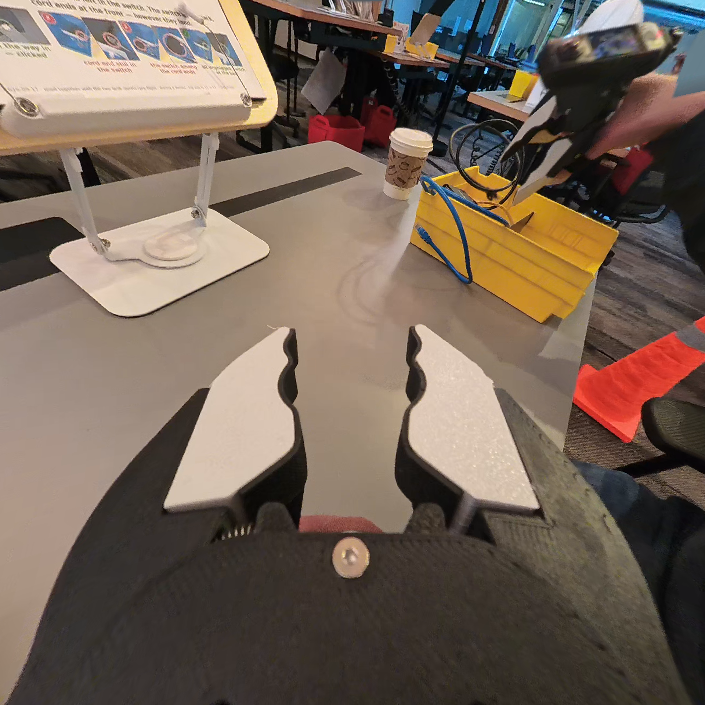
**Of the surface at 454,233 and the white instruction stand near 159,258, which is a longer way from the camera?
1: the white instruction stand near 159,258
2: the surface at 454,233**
2

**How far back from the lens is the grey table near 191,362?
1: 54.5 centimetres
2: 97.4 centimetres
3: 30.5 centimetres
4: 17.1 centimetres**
3

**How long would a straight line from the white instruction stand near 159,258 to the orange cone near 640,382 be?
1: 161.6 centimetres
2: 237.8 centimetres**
1

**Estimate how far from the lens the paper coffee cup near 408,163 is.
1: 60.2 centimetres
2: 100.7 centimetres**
1

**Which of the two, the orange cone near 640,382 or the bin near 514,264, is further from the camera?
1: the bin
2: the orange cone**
2

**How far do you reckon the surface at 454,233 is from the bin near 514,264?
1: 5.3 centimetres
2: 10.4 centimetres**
2

